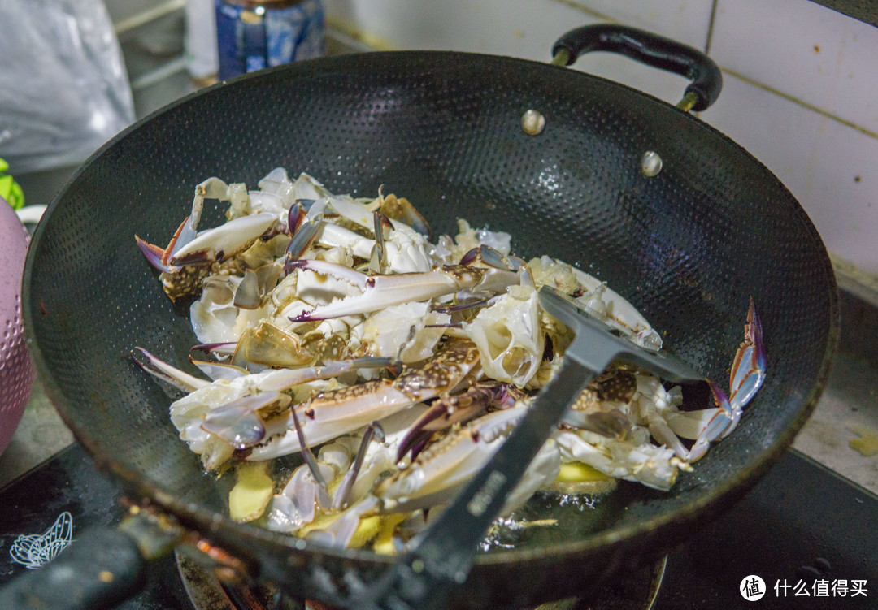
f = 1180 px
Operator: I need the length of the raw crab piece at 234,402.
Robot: Maybe 9.4 centimeters.
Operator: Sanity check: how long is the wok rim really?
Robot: It's about 26.9 centimeters long.
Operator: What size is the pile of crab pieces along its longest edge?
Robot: I make the pile of crab pieces about 25.3 centimeters.
